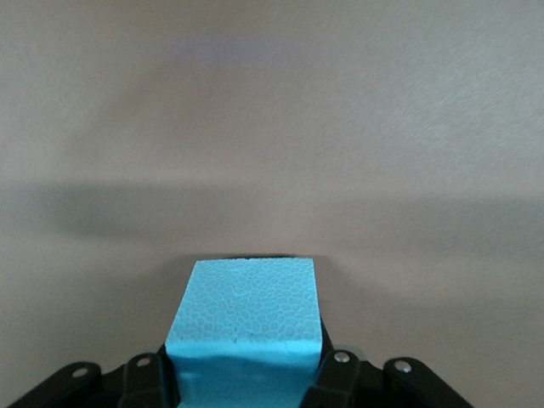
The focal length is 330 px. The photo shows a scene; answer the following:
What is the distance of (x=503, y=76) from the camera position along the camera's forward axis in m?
0.164

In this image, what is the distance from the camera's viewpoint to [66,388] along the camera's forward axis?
0.320 feet

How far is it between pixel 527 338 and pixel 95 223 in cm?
25.7

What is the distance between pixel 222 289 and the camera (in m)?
0.144

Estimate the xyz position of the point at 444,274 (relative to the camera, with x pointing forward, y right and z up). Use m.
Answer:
(0.182, 0.095, -0.039)

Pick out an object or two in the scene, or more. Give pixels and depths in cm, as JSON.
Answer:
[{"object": "light blue block", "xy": [247, 319], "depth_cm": 12.6}]

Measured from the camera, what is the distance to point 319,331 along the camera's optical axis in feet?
0.396

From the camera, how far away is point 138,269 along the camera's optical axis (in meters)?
0.196

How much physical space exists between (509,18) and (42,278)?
0.970 feet

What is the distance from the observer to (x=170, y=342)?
0.120 meters

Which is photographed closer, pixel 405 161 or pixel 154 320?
pixel 405 161

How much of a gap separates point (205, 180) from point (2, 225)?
13.1 cm

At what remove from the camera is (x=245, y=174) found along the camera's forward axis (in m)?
0.182

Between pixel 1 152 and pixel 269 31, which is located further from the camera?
pixel 1 152

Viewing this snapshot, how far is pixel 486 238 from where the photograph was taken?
177 mm

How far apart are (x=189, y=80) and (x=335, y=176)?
0.094 meters

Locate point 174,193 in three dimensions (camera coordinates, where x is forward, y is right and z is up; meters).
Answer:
(0.186, -0.056, 0.007)
